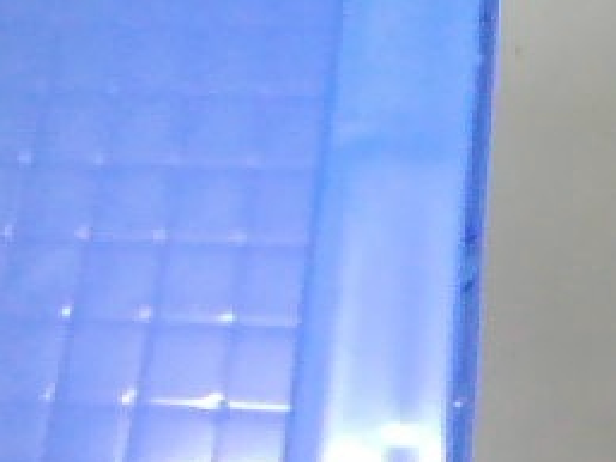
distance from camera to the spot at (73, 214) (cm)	29
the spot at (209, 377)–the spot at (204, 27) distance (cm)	10
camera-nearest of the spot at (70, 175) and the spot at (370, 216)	spot at (370, 216)
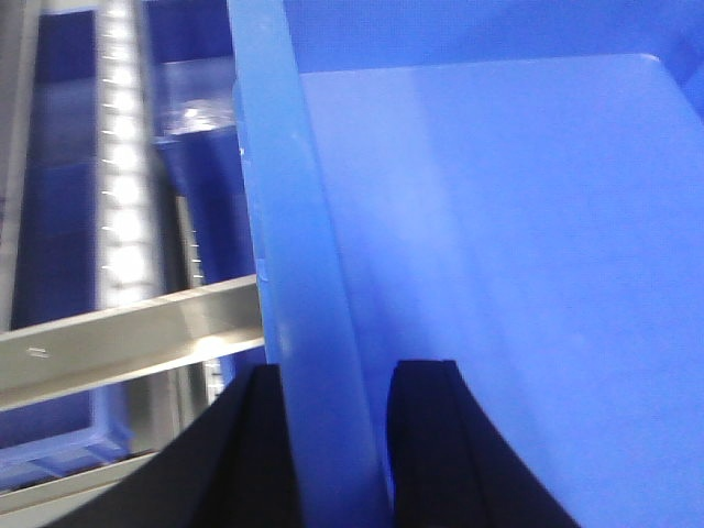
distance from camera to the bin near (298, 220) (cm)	11
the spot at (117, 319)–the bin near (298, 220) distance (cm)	29
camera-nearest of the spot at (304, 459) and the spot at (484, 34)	spot at (304, 459)
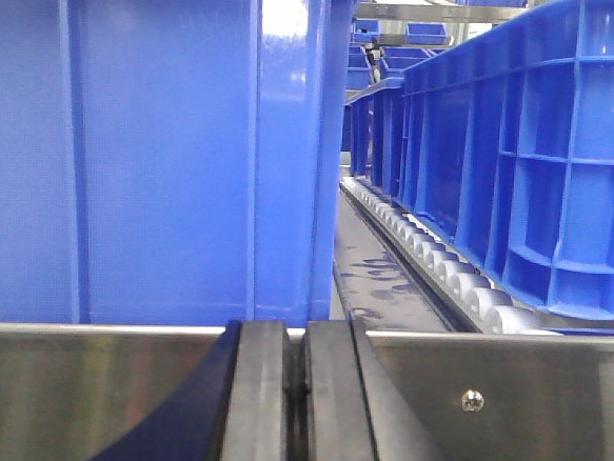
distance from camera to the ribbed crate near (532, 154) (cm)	29
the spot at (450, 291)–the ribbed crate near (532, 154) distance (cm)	13
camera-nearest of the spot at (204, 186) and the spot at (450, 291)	spot at (204, 186)
